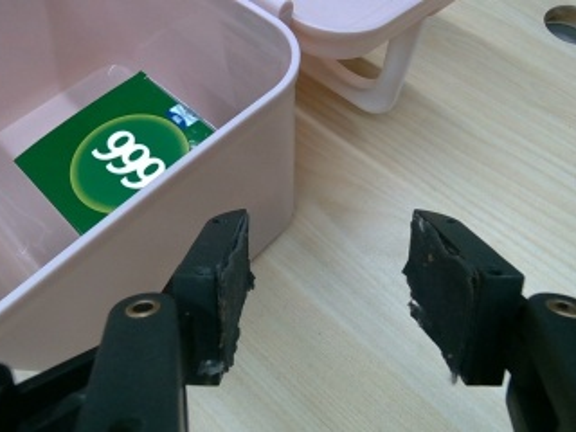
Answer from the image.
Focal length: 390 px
* **distance from camera to point (267, 303) (inches):** 8.9
* **estimated depth of point (537, 119) (inches):** 10.9
* **more distant: point (384, 353) or point (472, 24):** point (472, 24)
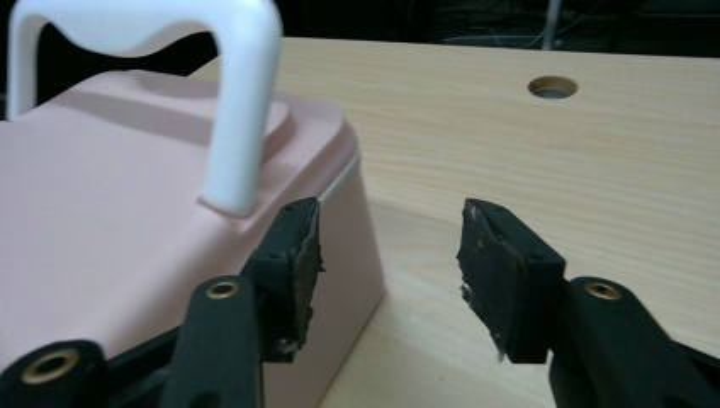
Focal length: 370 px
* **distance from camera to point (491, 300) (inches):** 3.3
* **estimated depth of point (233, 118) (inches):** 5.1
* **more distant: point (483, 242) or point (338, 328):** point (338, 328)
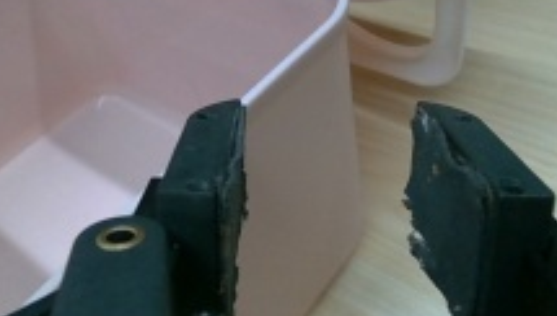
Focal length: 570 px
* **distance from camera to point (107, 53) (inches):** 12.9
* **estimated depth of point (348, 306) (inches):** 9.4
* **more distant: point (71, 239) or point (509, 218):** point (71, 239)
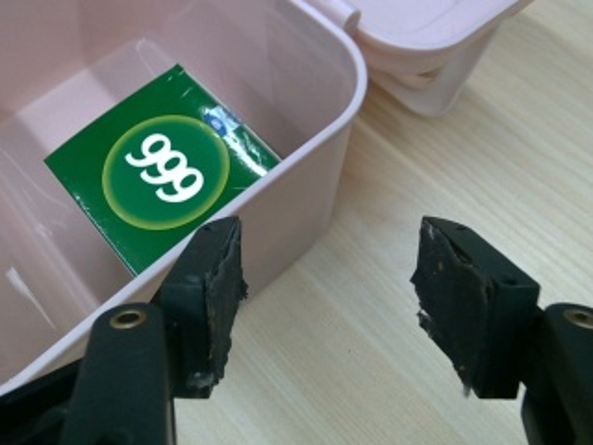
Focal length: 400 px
* **distance from camera to point (36, 199) (inches):** 9.8
* **estimated depth of point (41, 323) (inches):** 8.4
* **more distant: point (256, 371) or point (495, 177):** point (495, 177)
